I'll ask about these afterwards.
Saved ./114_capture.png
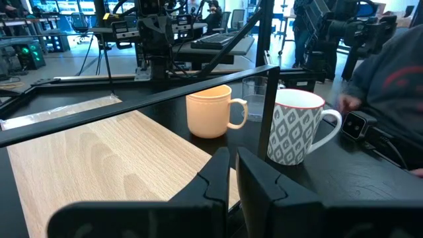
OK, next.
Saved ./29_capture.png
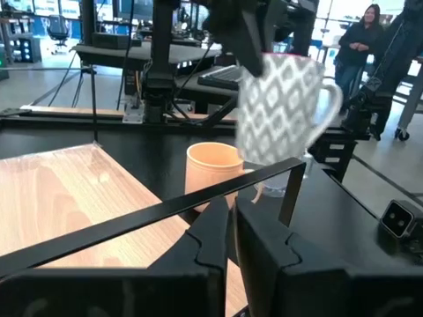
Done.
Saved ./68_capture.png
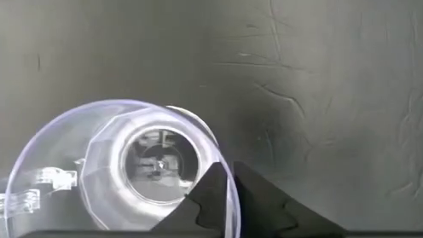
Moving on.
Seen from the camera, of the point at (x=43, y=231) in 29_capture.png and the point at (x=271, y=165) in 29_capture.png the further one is the point at (x=43, y=231) in 29_capture.png.
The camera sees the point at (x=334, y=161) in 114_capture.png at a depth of 13.9 in.
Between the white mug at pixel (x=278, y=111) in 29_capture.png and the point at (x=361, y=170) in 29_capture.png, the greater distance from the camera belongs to the point at (x=361, y=170) in 29_capture.png.
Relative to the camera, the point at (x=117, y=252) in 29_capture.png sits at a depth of 11.2 in.
